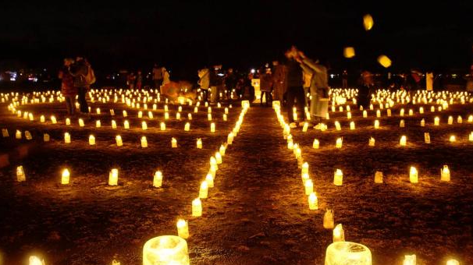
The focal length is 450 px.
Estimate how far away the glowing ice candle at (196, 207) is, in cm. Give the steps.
Edge pixels: (196, 197), (196, 217)
Real span ≈ 25.3 cm
Span in pixels = 217 - 197 = 20 px
Depth = focal length · real span / span in pixels = 450 · 25.3 / 20 = 569.2 cm
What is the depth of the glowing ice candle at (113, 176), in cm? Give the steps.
Edge pixels: (114, 168), (113, 186)
Real span ≈ 29.0 cm
Span in pixels = √((114 - 113)² + (186 - 168)²) = 18 px
Depth = focal length · real span / span in pixels = 450 · 29.0 / 18 = 725.0 cm
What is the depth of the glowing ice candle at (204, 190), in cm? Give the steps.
Edge pixels: (204, 180), (202, 199)
Real span ≈ 27.6 cm
Span in pixels = √((204 - 202)² + (199 - 180)²) = 19 px
Depth = focal length · real span / span in pixels = 450 · 27.6 / 19 = 653.7 cm
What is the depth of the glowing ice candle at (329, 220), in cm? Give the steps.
Edge pixels: (328, 208), (328, 229)
Real span ≈ 24.2 cm
Span in pixels = 229 - 208 = 21 px
Depth = focal length · real span / span in pixels = 450 · 24.2 / 21 = 518.6 cm
